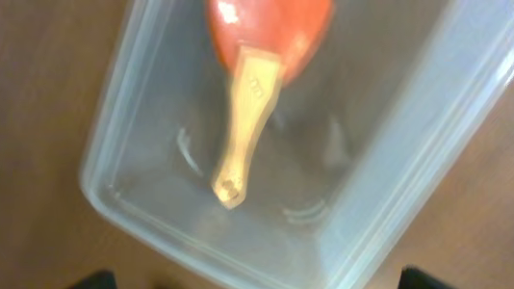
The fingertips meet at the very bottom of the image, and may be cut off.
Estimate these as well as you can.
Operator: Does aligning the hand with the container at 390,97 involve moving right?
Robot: Yes.
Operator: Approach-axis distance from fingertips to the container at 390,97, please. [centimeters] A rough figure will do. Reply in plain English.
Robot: The gripper's remaining advance to be level with the container at 390,97 is 19 centimeters.
